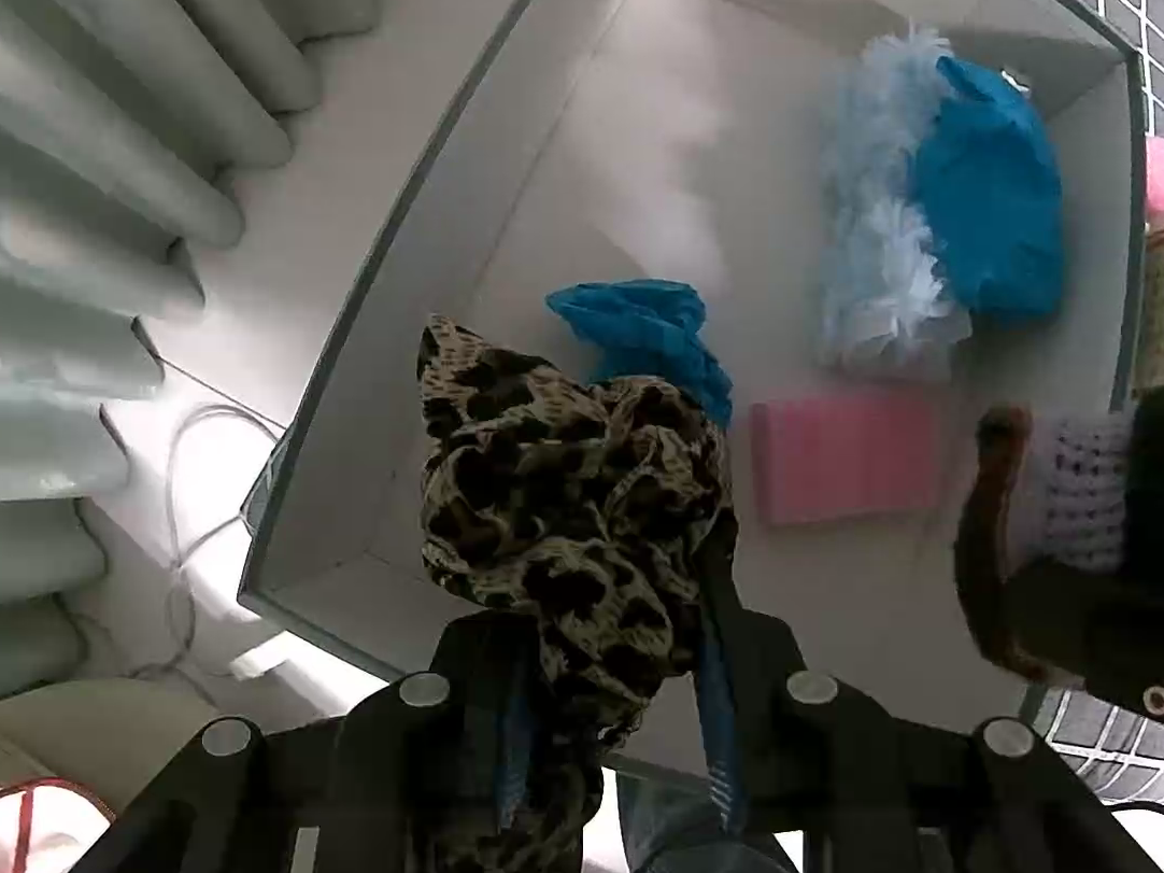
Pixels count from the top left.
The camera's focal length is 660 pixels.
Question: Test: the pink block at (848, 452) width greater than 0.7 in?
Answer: yes

